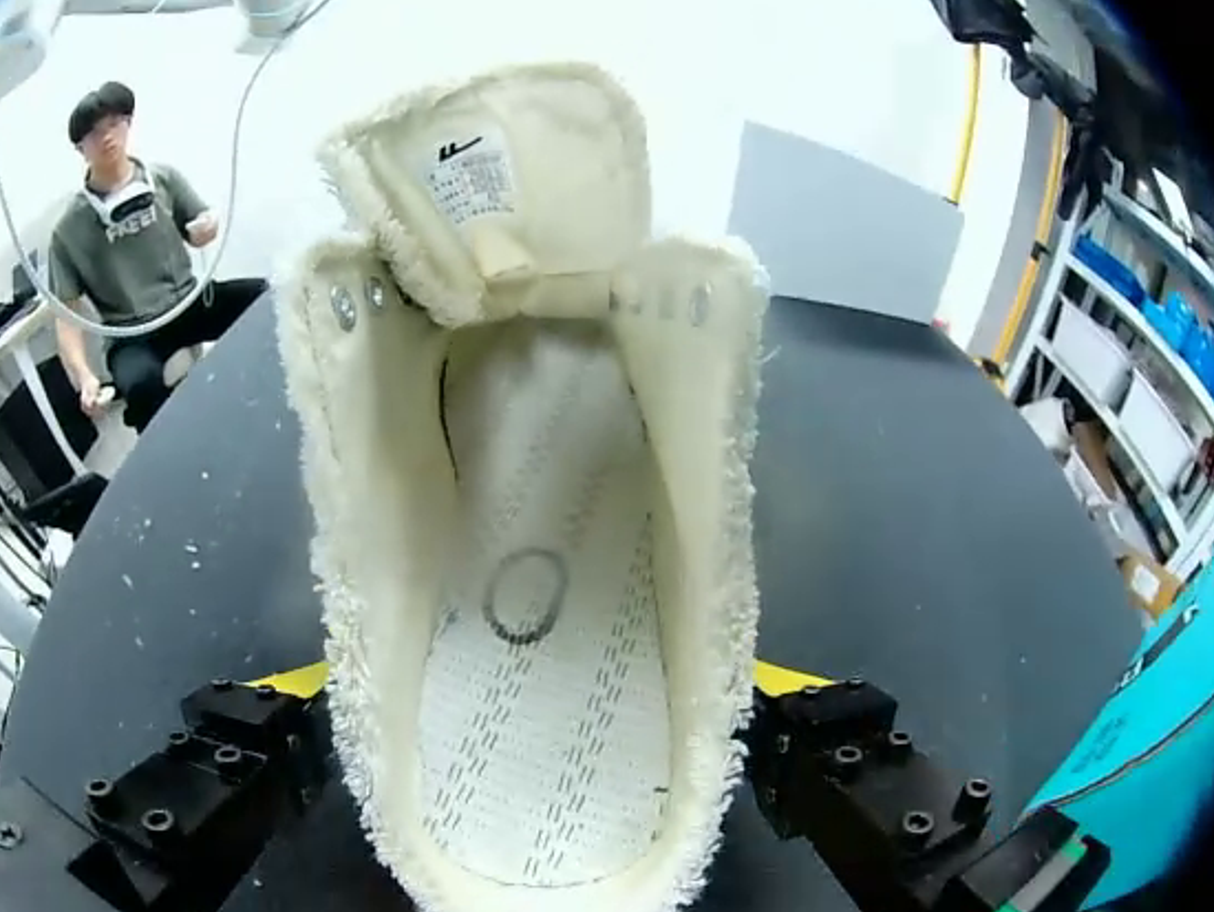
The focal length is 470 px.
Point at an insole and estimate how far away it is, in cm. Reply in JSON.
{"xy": [544, 729], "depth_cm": 10.3}
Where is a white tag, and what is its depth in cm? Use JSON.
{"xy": [469, 182], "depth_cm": 11.8}
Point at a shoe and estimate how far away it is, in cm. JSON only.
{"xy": [524, 376], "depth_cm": 21.1}
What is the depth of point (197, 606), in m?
0.13
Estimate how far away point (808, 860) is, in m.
0.08
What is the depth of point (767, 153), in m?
0.24
